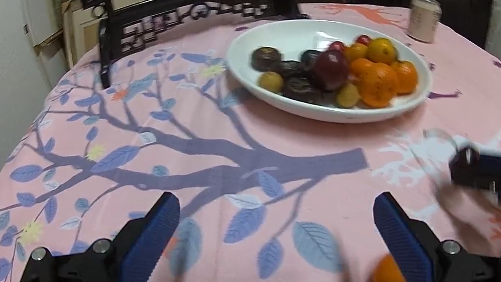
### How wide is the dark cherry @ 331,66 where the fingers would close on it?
I'd estimate 37 millimetres.

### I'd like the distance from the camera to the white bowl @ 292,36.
The depth is 378 millimetres.

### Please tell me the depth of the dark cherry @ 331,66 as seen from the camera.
228 millimetres.

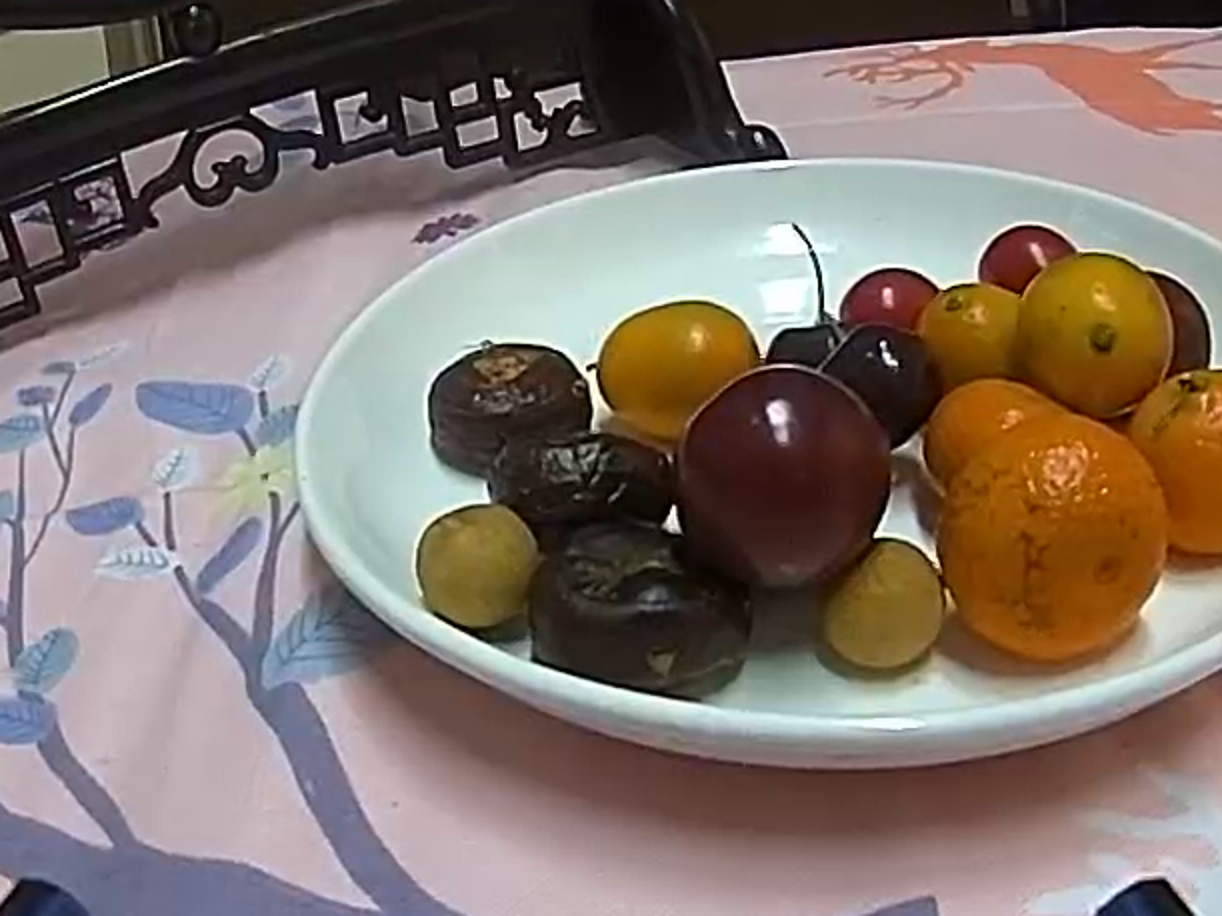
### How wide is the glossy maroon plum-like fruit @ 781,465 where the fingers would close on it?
I'd estimate 39 millimetres.

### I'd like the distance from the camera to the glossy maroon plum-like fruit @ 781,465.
The depth is 213 millimetres.

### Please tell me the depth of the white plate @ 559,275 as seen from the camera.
362 millimetres.

